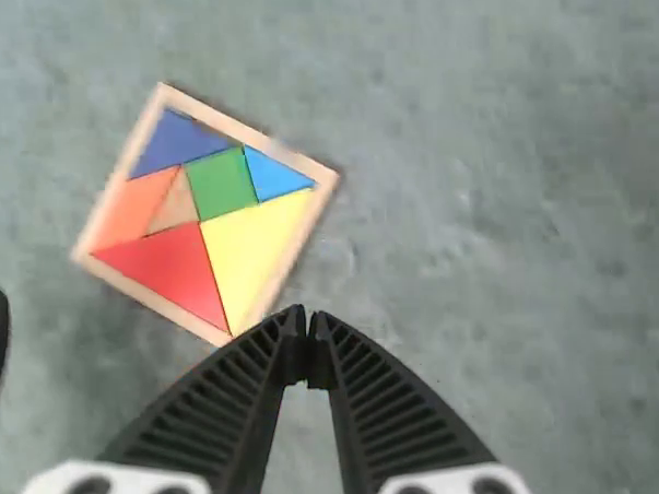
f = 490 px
depth reading for the point at (133, 136) ... 32 cm
the point at (282, 155) camera distance ... 30 cm
the point at (507, 162) distance from viewpoint ... 29 cm
sensor-to-point at (642, 314) distance ... 28 cm
the point at (556, 161) range from camera ... 28 cm
